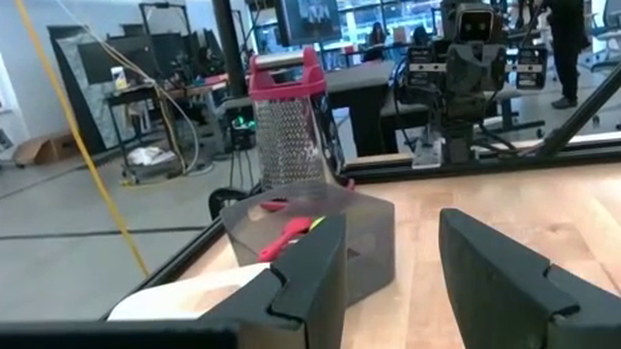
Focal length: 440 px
How far is the grey bin at (319, 199) from where the picture was taken? From where the picture was taken, the grey bin at (319, 199) is about 21.3 inches away.
Estimate how far the grey bin at (319, 199) sits to the left or right of the gripper tips. The side offset from the fingertips to the grey bin at (319, 199) works out to 1.9 inches left.
